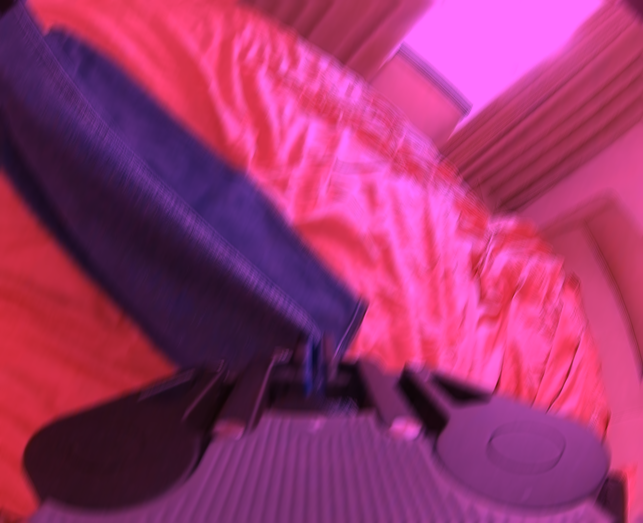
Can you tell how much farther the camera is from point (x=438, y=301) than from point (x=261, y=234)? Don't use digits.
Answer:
fifteen centimetres
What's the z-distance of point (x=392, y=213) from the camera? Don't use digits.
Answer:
sixty-five centimetres
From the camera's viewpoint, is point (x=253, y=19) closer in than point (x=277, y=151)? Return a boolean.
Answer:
false
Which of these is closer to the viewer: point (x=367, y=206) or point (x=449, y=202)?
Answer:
point (x=367, y=206)
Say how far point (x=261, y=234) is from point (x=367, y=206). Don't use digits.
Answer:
twenty-seven centimetres
